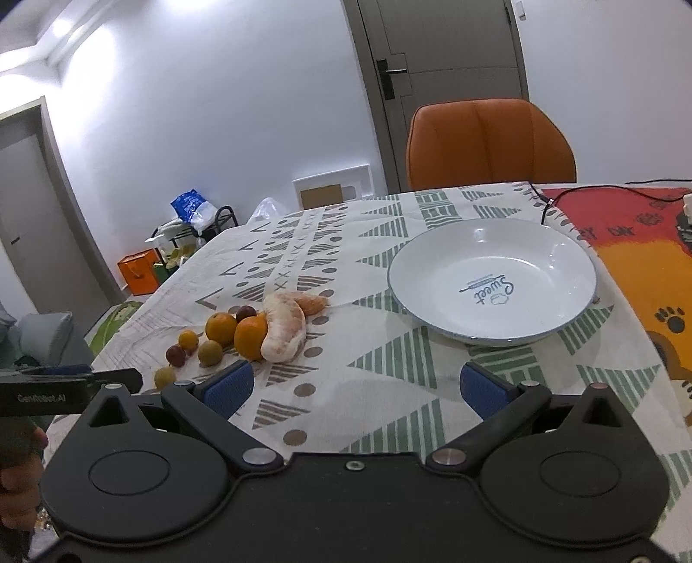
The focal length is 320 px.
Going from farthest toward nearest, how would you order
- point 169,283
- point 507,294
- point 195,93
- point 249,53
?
point 195,93, point 249,53, point 169,283, point 507,294

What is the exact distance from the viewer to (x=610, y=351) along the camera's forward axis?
0.673 feet

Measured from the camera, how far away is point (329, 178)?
1769 millimetres

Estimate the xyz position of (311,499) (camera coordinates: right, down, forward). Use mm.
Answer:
(-8, 36, 45)

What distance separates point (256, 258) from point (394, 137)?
1.402 metres

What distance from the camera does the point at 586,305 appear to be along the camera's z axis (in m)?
0.207

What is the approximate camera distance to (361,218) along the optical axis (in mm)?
536

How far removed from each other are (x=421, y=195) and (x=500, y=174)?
1.201 feet

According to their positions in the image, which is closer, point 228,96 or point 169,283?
point 169,283

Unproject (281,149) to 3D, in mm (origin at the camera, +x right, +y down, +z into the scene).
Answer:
(-432, -796, 1731)

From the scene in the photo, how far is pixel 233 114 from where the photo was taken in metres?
1.627

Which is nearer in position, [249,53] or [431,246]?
[431,246]

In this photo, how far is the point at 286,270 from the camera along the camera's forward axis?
432mm

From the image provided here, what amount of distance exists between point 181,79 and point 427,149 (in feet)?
5.771

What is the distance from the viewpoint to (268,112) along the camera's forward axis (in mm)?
1609

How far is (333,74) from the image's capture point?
4.794 feet

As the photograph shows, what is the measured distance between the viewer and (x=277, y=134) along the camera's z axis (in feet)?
5.510

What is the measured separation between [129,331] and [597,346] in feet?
1.949

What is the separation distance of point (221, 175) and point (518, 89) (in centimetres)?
184.5

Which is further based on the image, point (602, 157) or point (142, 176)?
point (142, 176)

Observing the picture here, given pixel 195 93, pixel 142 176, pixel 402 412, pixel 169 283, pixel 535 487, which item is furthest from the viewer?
pixel 142 176

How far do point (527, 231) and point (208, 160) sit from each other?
6.562 feet

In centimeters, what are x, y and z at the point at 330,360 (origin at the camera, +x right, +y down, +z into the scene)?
(-2.3, 6.7, 28.5)
